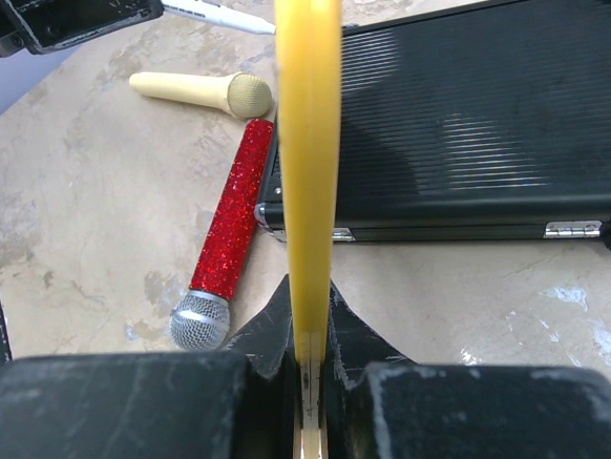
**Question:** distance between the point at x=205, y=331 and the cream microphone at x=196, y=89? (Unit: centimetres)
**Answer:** 28.7 centimetres.

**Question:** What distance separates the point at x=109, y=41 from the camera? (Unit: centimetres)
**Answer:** 68.2 centimetres.

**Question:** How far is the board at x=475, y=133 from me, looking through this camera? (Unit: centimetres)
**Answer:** 29.3 centimetres.

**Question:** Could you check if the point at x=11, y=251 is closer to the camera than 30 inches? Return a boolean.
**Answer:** True

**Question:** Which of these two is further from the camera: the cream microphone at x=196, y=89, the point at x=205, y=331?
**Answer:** The cream microphone at x=196, y=89.

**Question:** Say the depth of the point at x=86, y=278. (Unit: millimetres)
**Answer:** 469 millimetres.

